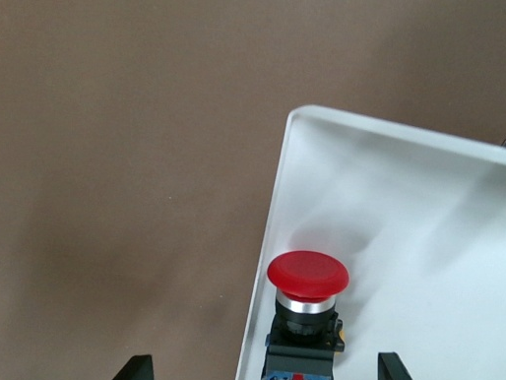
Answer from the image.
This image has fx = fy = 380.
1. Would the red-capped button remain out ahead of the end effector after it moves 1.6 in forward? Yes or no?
No.
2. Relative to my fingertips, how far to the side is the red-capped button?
0.8 in right.
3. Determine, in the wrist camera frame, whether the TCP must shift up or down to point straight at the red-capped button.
Up.
